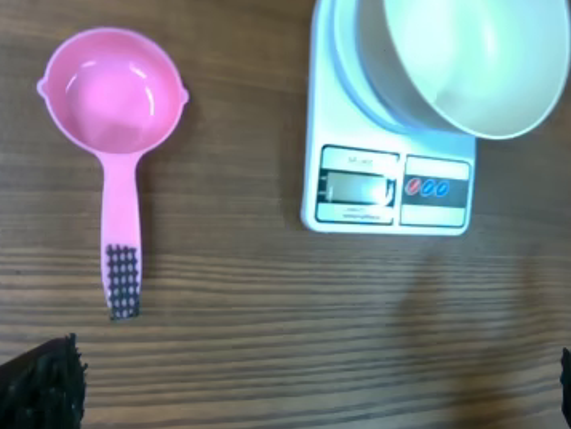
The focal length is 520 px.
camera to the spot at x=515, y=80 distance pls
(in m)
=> 0.375 m
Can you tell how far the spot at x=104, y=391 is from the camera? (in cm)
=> 32.6 cm
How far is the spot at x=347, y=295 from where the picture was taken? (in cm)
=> 39.2 cm
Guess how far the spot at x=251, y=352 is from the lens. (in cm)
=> 36.3 cm
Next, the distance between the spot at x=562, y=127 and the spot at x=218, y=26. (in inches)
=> 14.0 in
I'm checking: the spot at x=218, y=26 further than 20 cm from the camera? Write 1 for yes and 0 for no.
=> 1
